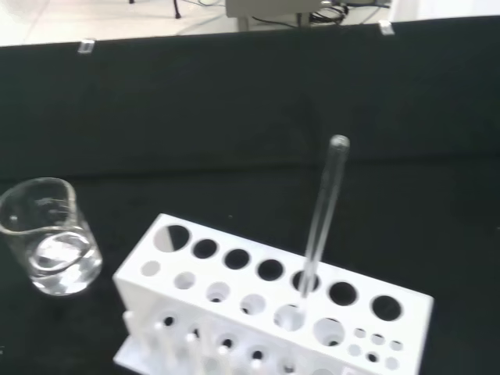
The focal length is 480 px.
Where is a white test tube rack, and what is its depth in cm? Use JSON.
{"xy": [205, 314], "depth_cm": 35.1}
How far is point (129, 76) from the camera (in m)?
0.728
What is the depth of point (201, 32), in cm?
234.4
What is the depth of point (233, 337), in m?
0.418
